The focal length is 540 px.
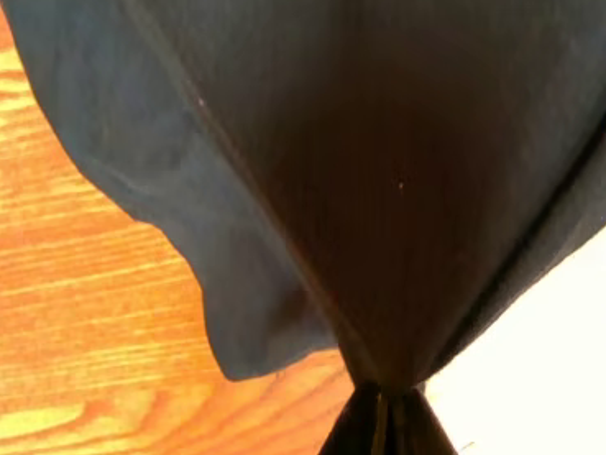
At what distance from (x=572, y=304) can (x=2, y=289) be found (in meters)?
0.256

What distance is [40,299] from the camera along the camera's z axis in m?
0.268

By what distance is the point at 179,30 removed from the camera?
0.205 m

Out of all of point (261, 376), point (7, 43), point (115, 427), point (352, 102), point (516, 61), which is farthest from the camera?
point (115, 427)

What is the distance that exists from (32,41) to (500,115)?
0.592 feet

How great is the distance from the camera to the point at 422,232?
207 mm

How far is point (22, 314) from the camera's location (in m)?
0.273

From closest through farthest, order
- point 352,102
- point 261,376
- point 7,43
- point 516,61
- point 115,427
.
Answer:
1. point 516,61
2. point 352,102
3. point 7,43
4. point 261,376
5. point 115,427

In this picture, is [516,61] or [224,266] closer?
[516,61]

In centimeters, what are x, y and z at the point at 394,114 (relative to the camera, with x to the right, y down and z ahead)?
(3.5, -4.3, 19.8)

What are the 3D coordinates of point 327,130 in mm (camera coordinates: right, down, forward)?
(10, -37, 205)

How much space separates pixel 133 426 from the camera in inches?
11.18

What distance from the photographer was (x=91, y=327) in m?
0.268

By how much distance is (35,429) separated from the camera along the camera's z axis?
29.8cm

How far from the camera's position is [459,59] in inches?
7.27

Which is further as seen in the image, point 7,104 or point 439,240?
point 7,104

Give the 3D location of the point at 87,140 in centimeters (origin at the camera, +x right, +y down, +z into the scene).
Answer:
(-8.4, -3.5, 22.9)

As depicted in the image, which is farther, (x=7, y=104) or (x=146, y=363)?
(x=146, y=363)

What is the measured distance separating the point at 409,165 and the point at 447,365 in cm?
9.4

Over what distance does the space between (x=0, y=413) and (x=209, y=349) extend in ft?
0.400

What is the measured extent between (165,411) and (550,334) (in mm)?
188

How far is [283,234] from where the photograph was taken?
221mm

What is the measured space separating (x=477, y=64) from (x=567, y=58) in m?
0.032
